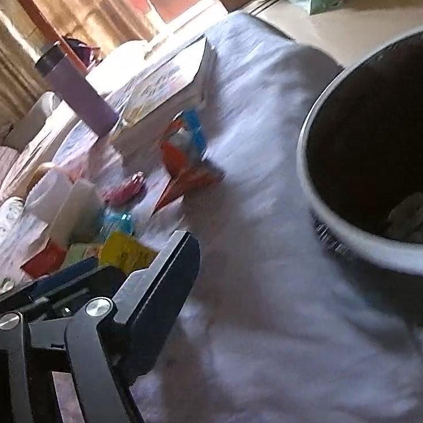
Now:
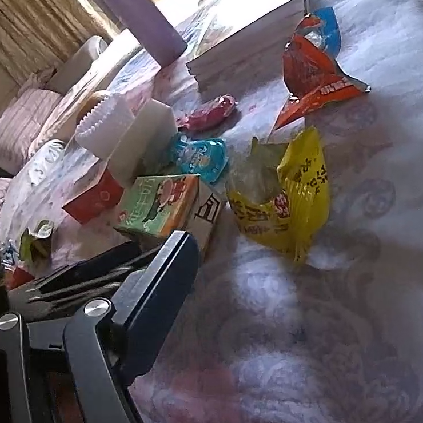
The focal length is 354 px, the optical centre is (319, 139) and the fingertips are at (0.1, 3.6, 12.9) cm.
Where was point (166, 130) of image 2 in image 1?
[93, 205]
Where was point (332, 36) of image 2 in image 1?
[195, 134]
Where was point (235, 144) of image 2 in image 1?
[139, 218]
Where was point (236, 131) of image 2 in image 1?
[142, 206]
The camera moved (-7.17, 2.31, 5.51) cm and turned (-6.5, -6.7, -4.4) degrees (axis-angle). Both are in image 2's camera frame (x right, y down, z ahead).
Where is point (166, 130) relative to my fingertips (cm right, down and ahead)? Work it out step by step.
Match in image 1: (93, 205)
Lens distortion: too large to triangulate
Estimated depth ≈ 30.2 cm
Right of the camera ≈ -14.0 cm
Down from the camera ≈ -0.9 cm
Offset = (right, down, depth) − fingertips = (-14.0, -0.9, 30.2) − (0.1, 3.6, 12.9) = (-14.1, -4.5, 17.3) cm
If I closed now, would that point be between the fingertips? no
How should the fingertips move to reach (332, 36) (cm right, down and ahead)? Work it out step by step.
Match in image 1: (195, 134)
Lens distortion: too large to triangulate
Estimated depth ≈ 21.4 cm
Right of the camera ≈ 0.8 cm
Down from the camera ≈ -6.4 cm
Offset = (right, down, depth) − fingertips = (0.8, -6.4, 21.4) − (0.1, 3.6, 12.9) = (0.7, -10.0, 8.5) cm
If I closed now, would that point be between the fingertips? no
